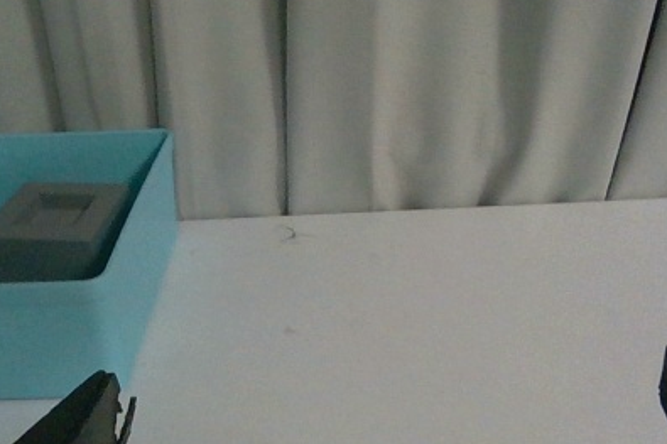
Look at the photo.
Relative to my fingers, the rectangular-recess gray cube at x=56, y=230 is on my left.
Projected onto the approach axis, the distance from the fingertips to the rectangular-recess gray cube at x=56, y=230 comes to 13.8in.
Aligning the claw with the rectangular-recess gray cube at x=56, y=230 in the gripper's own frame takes 7.7in to the left and 7.1in down.
